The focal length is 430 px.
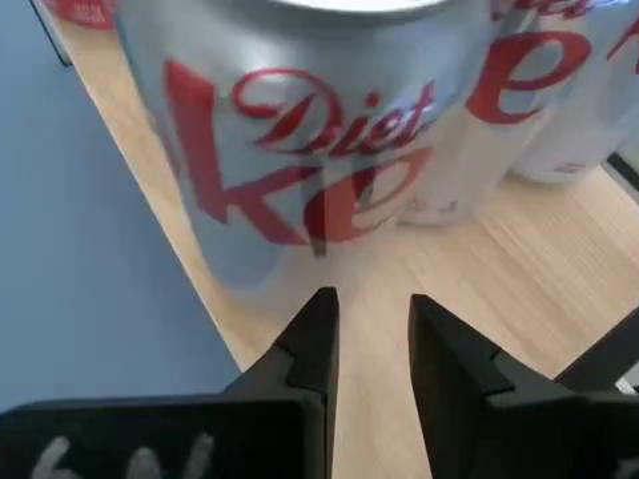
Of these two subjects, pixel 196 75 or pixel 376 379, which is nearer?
pixel 196 75

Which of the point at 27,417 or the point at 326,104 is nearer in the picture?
the point at 27,417

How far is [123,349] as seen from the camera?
0.28 meters

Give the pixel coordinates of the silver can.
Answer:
(302, 120)

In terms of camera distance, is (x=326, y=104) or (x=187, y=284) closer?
(x=326, y=104)

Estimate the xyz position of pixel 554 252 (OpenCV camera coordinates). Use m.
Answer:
(0.097, 0.005, 0.173)

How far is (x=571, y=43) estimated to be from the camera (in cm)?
9.1

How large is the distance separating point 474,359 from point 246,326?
0.310 ft

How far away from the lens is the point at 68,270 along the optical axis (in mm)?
302

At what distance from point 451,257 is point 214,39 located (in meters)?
0.13

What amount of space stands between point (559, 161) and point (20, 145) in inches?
14.90

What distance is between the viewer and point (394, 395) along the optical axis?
14.0cm

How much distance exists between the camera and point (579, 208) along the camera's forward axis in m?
0.18

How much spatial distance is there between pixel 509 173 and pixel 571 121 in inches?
1.70

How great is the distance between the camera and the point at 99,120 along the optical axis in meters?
0.36

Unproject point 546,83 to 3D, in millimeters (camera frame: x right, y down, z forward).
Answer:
(55, -38, 101)

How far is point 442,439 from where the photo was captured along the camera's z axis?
0.08 meters

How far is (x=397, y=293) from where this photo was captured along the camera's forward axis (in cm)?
15.8
